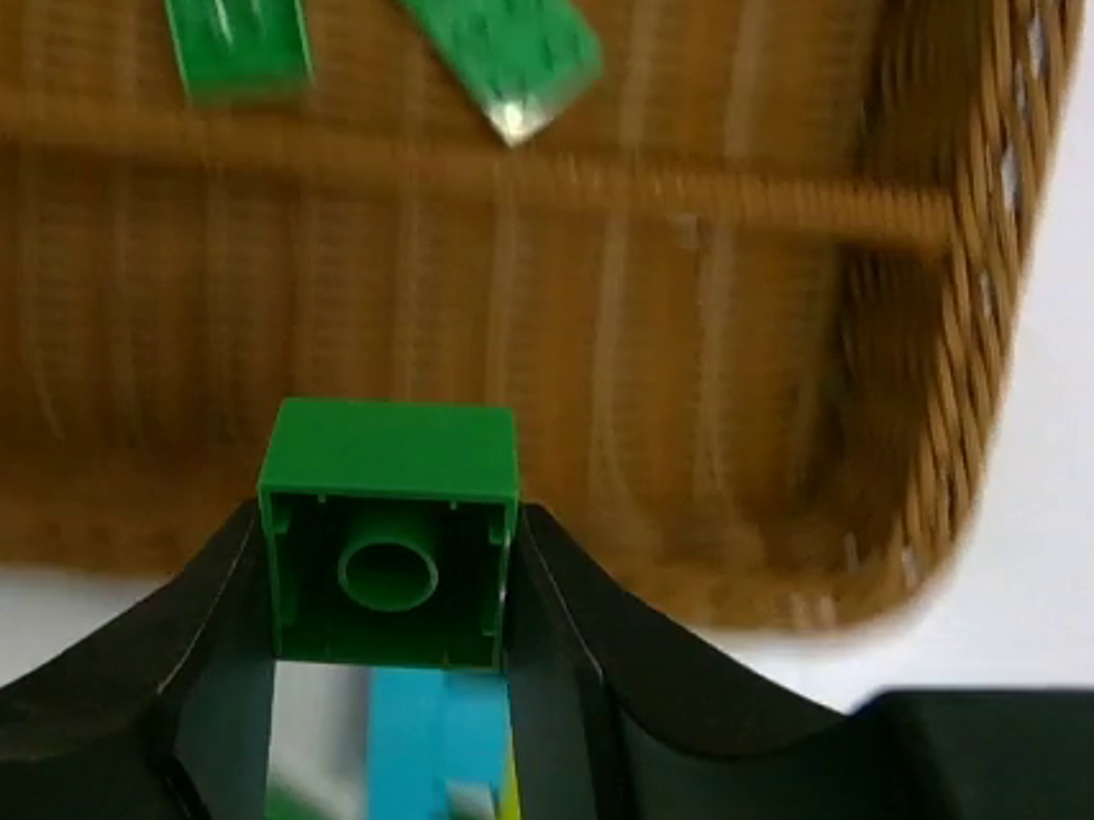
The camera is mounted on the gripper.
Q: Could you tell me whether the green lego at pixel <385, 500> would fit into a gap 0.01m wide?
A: no
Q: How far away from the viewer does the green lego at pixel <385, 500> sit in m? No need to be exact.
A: 0.13
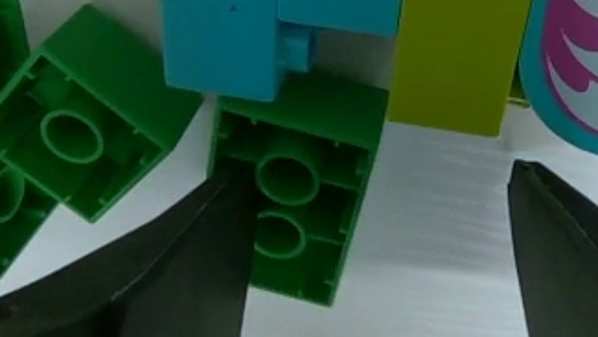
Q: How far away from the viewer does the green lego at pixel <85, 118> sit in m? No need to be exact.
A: 0.14
